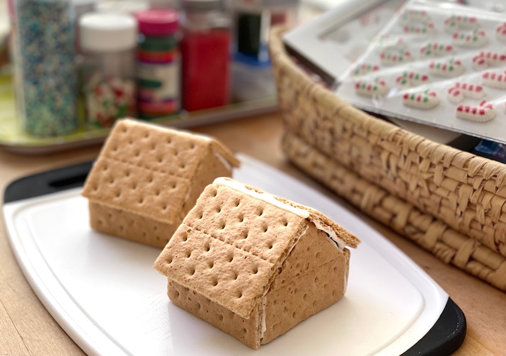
Tell me the distance between the tall sprinkle bottle at <158, 63> and the pink lid at <158, 21>. In inches, please. Tell me briefly.
Answer: ~1.3 in
Tell me the distance between the candy cane shaped candy at <476, 112> and the jar with white lid at <108, 66>. In inches, please. Tell me briefly.
Answer: ~11.6 in
Tell me the distance between the bottle cap at <107, 32> and pixel <182, 240>. In inches, please. Tell me briefly.
Answer: ~8.9 in
Tell me the distance between pixel <24, 275> and pixel <217, 285>. In inches, please. Tell me briefly.
Answer: ~5.3 in
Compute the depth of the candy cane shaped candy at <476, 112> in camera coordinates. In inches, please. Answer in a sentence.
Answer: It's roughly 22.5 in from the lens.
Estimate depth: the tall sprinkle bottle at <158, 63>. In inches, please. Tell me briefly.
Answer: Approximately 28.8 in.
Guess how far the bottle cap at <107, 32> is from the lens. In inches, please. Answer in a sentence.
Answer: The bottle cap at <107, 32> sits about 27.7 in away.
